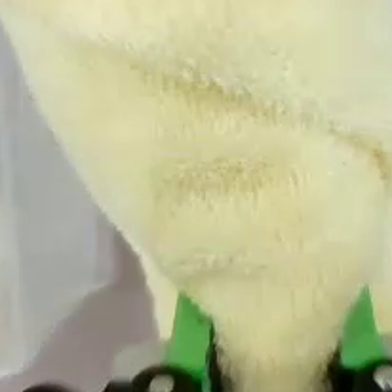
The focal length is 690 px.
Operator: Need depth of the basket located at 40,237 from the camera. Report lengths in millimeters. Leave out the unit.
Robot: 366
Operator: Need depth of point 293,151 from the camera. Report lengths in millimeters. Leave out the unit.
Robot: 117
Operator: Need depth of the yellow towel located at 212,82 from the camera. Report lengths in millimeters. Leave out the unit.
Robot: 112
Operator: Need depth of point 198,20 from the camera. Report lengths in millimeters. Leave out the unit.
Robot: 107
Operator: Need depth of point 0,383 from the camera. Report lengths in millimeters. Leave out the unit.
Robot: 541
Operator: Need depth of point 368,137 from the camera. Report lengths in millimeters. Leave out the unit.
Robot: 121
